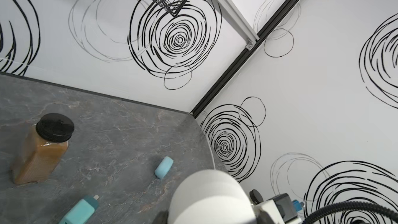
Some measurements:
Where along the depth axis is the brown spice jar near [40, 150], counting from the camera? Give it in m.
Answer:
Roughly 0.272m.
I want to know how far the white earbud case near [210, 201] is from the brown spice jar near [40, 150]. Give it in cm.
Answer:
I get 30.4cm.
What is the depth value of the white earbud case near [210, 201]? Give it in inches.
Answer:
That's 3.2in.
